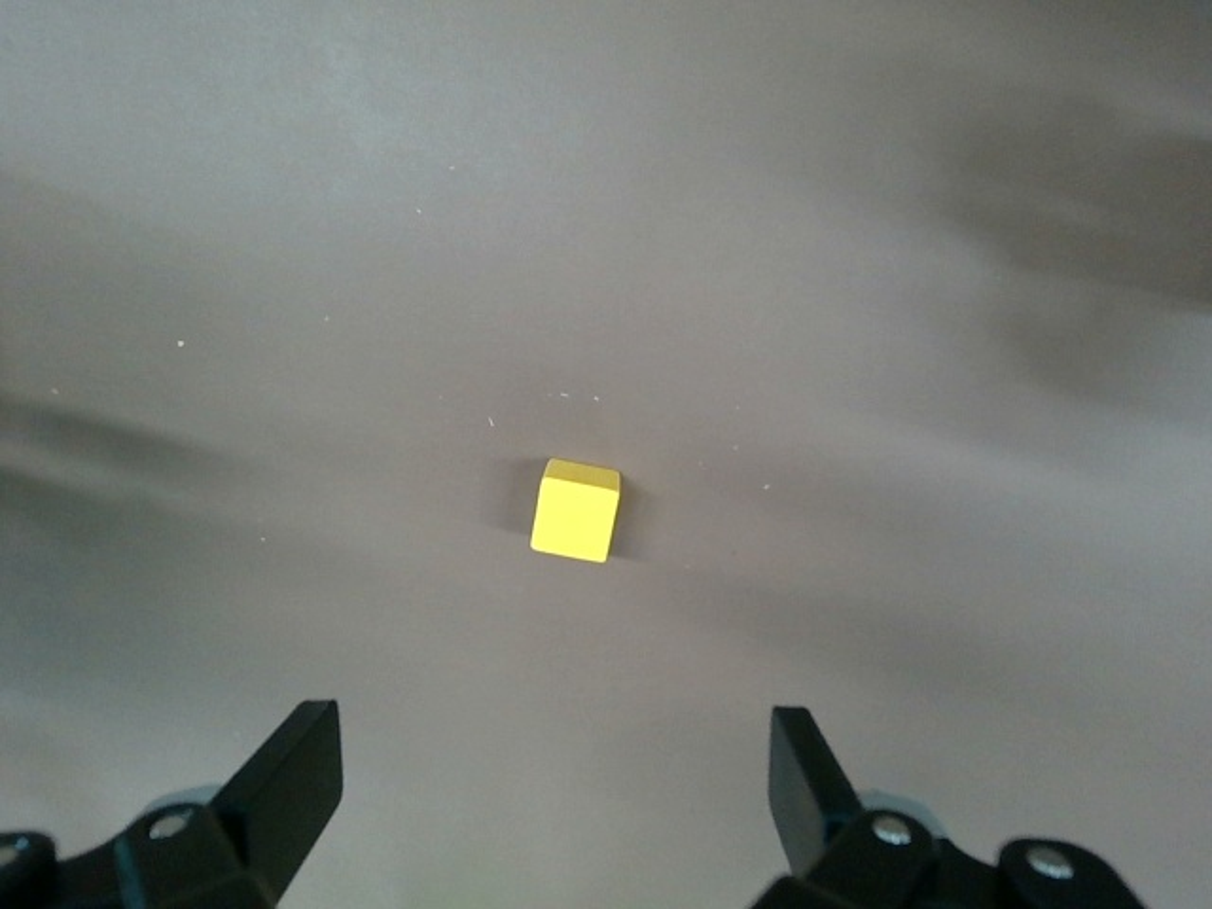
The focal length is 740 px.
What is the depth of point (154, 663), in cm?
56.2
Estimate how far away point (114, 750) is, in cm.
58.6
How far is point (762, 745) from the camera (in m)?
0.553
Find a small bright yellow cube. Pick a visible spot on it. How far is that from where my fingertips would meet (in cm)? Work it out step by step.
Where the fingertips would meet: at (562, 724), depth ≈ 16.4 cm
Small bright yellow cube: at (578, 493), depth ≈ 46.3 cm
Ahead = object depth - fingertip depth = 46.3 - 16.4 = 29.9 cm
Right of the fingertips ≈ -1.0 cm
Down from the fingertips ≈ -3.7 cm
Total distance = sqrt(ahead^2 + right^2 + down^2) = sqrt(29.9^2 + (-1.0)^2 + (-3.7)^2) = 30.1 cm
